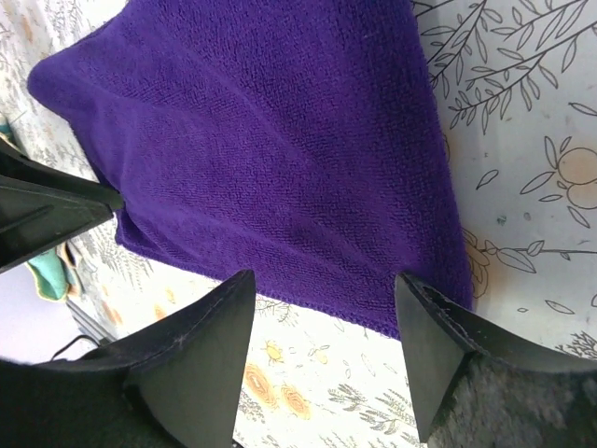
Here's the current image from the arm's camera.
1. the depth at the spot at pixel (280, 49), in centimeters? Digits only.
14.1
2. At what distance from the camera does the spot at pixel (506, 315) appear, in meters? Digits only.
0.128
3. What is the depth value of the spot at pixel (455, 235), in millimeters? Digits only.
126
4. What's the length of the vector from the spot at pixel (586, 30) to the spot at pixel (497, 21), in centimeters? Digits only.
2.1
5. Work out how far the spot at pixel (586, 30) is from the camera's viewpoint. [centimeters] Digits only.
8.6
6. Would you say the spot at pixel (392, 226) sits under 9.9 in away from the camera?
Yes.
